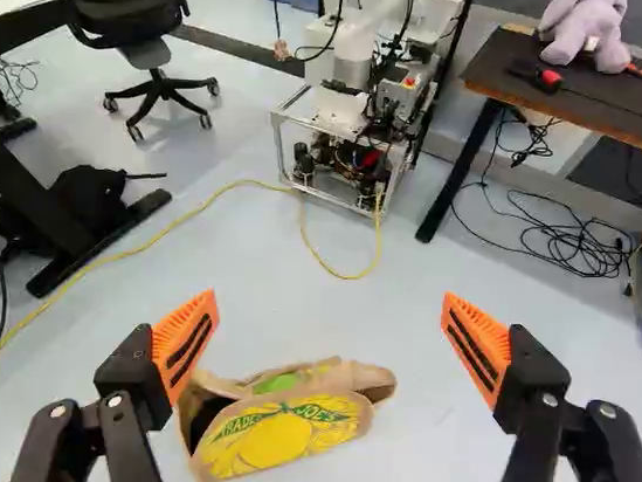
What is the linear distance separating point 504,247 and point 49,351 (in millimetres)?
1702

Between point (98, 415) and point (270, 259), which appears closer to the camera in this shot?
point (98, 415)

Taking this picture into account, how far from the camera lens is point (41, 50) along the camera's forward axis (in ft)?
7.71

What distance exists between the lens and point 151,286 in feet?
3.40

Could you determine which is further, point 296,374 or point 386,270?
point 386,270

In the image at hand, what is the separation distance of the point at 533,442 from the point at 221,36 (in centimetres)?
334.4

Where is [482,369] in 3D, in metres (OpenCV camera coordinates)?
(0.078, 0.062, 0.131)

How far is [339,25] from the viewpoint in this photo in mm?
755

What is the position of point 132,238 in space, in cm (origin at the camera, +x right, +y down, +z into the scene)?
(-76.8, -1.1, 116.7)

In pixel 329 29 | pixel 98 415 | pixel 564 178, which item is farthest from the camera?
pixel 564 178

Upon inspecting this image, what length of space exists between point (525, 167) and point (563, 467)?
3.918 ft

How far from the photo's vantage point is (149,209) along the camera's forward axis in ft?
4.05

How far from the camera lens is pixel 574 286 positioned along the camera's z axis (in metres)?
1.06

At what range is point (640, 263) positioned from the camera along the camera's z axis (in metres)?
1.11

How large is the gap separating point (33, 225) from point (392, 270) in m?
1.22

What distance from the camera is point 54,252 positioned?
107.0 centimetres

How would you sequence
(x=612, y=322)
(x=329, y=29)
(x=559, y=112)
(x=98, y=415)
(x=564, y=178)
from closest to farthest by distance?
(x=98, y=415) < (x=559, y=112) < (x=329, y=29) < (x=612, y=322) < (x=564, y=178)

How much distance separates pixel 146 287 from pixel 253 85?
161.4 centimetres

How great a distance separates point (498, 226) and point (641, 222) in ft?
2.11

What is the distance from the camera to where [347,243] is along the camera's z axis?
1166 mm

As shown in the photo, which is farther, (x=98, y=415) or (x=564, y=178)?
(x=564, y=178)

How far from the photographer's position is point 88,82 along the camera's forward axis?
199.2 cm

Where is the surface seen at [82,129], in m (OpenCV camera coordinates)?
(-1.377, -0.645, 1.639)
